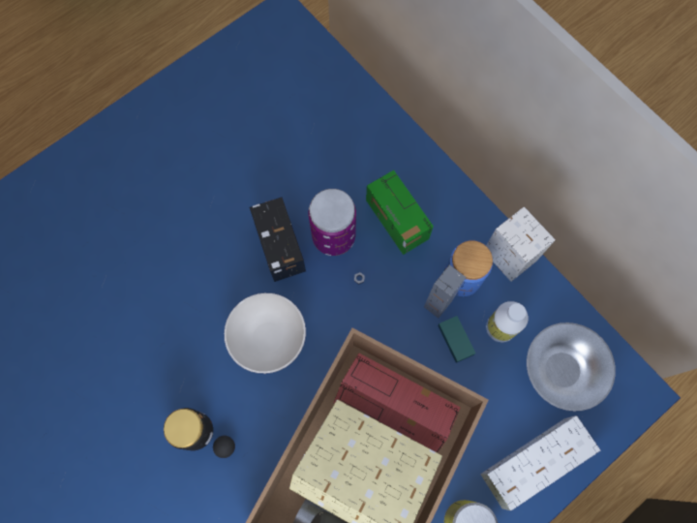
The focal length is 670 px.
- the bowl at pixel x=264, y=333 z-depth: 1.27 m
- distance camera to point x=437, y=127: 1.66 m
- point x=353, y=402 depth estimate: 1.17 m
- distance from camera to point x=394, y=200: 1.28 m
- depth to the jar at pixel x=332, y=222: 1.19 m
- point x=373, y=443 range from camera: 1.08 m
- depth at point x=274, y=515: 1.18 m
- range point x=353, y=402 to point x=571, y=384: 0.41 m
